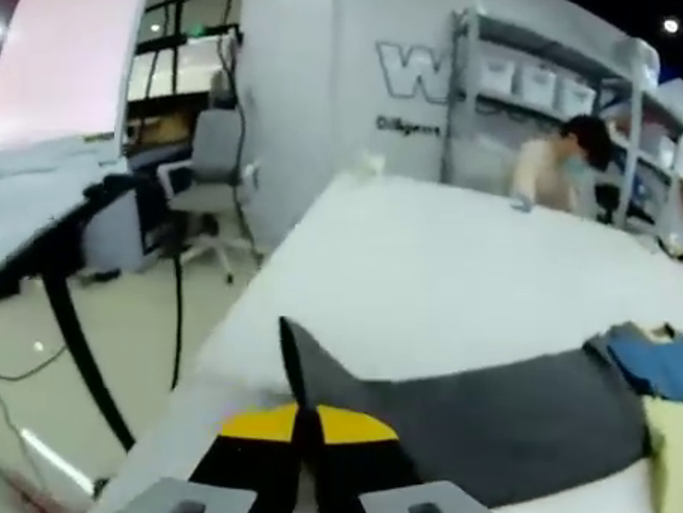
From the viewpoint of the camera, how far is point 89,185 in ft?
0.439

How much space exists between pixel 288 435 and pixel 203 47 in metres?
3.685

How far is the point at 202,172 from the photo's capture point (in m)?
1.850

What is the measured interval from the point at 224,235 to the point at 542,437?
228.4 cm

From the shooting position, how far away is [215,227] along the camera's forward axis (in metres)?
2.143

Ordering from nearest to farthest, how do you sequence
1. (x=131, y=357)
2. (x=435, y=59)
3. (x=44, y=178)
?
(x=44, y=178), (x=131, y=357), (x=435, y=59)

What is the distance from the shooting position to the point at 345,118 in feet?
8.003

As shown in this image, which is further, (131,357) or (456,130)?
(456,130)

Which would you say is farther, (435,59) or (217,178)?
(435,59)

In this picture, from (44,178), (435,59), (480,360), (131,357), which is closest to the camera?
(44,178)

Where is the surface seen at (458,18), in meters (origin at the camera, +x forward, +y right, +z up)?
(2.028, 1.056, 1.996)

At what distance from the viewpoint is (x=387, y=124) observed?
2.453 metres

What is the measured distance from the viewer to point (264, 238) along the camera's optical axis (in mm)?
2569

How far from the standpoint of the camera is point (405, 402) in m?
0.198

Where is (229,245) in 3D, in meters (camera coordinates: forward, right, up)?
(2.188, -0.796, 0.079)

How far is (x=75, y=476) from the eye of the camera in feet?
1.985

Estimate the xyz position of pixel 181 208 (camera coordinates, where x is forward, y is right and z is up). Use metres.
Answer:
(1.555, -0.852, 0.267)

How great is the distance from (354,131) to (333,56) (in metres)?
0.648

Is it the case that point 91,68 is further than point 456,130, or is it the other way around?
point 456,130

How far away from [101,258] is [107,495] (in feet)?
6.836

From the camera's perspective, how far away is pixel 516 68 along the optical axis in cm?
170.6

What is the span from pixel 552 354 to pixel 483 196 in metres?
0.731

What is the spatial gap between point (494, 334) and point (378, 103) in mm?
2495
